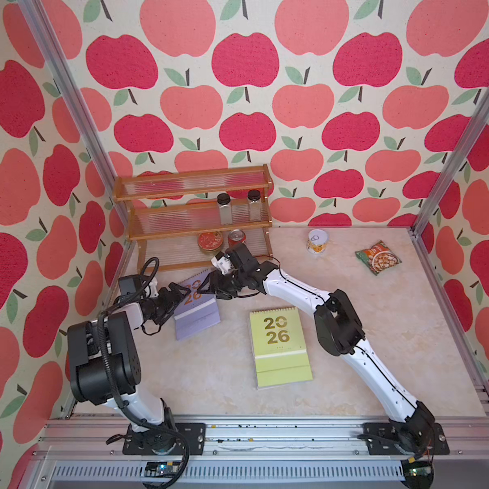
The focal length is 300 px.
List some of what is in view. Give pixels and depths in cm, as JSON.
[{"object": "green orange snack packet", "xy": [377, 258], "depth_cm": 109.3}, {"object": "white yellow food can", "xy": [317, 238], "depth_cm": 111.3}]
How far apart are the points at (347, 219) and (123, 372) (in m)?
1.022
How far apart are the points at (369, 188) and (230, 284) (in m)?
0.658
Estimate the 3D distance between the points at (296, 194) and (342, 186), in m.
0.174
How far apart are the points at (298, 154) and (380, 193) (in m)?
0.373
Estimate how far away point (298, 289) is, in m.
0.712
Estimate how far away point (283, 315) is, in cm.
90.4
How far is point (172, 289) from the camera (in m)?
0.877
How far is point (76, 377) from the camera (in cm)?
46.7
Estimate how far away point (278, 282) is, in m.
0.749
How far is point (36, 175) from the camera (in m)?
0.737
